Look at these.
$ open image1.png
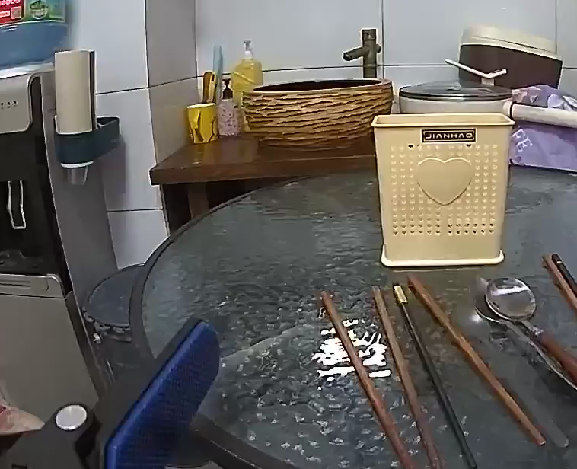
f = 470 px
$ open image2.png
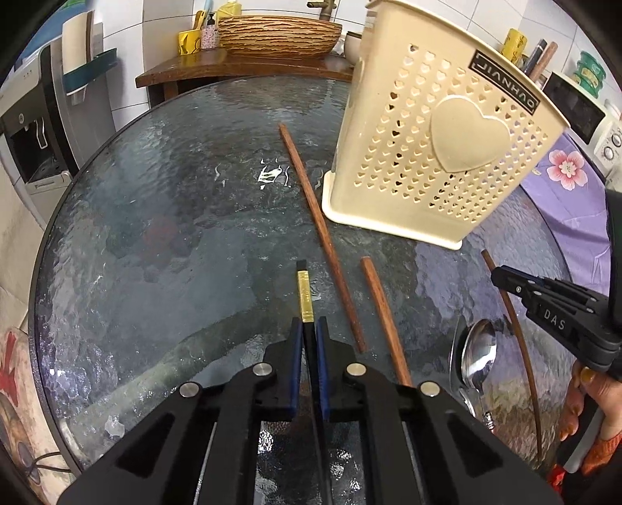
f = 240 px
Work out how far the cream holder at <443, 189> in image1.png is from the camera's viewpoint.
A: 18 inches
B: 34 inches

A

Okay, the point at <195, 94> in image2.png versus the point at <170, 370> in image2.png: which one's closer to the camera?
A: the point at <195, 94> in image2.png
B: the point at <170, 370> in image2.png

B

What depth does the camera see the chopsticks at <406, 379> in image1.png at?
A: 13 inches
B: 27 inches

A

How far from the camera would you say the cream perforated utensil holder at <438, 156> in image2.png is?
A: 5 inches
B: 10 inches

A

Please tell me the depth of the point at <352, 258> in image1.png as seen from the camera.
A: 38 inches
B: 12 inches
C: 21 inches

C

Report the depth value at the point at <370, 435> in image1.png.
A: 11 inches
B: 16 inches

A

